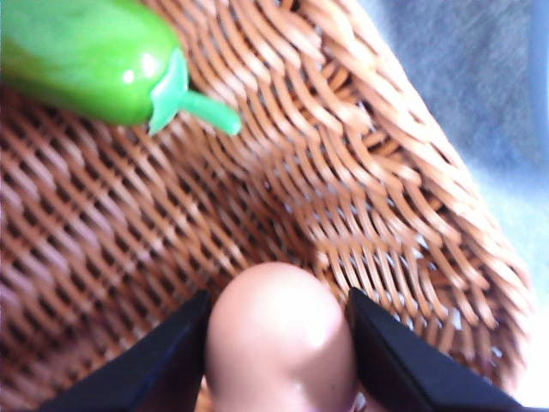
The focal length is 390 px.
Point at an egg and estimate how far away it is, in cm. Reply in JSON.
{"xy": [280, 352], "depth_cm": 9.1}
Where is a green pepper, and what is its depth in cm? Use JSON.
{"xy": [105, 60], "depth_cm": 8.8}
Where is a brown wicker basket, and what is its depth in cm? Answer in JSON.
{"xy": [341, 182], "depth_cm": 11.9}
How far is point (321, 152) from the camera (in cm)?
11.6
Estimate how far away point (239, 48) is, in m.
0.10
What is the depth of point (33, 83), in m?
0.09
